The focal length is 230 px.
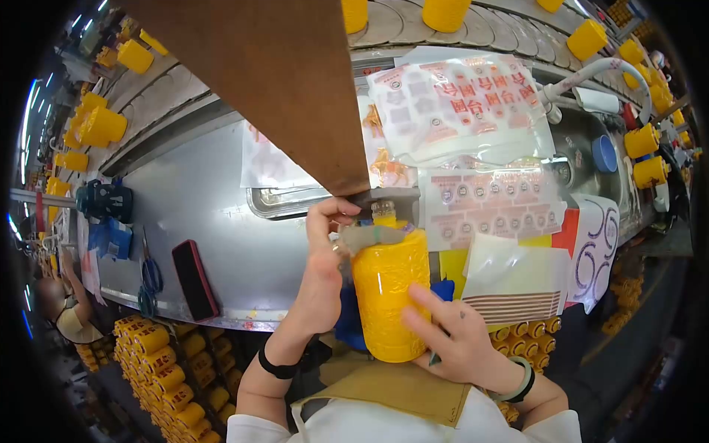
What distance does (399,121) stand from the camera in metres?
0.35

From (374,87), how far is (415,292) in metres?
0.34

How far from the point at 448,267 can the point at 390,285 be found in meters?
0.17

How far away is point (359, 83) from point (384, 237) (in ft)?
1.01

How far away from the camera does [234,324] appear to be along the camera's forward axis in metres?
0.37

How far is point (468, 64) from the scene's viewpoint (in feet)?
1.06

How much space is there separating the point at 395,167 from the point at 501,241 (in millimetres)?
211

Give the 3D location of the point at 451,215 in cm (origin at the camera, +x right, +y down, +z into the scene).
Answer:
(15.2, -0.8, 33.8)

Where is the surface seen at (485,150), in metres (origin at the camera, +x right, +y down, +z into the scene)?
(0.227, -0.122, 0.336)

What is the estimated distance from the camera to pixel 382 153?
0.36 m

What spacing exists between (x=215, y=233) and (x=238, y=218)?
6.8 cm

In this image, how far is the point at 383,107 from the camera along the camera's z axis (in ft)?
1.17

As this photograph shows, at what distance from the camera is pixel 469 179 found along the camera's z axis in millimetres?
339

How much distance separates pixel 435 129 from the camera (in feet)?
1.10

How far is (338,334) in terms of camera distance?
1.075ft

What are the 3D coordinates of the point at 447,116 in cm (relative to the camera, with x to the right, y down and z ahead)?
(15.6, -17.7, 33.3)

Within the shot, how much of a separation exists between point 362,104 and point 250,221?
0.29m

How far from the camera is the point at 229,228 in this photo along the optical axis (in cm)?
38.7
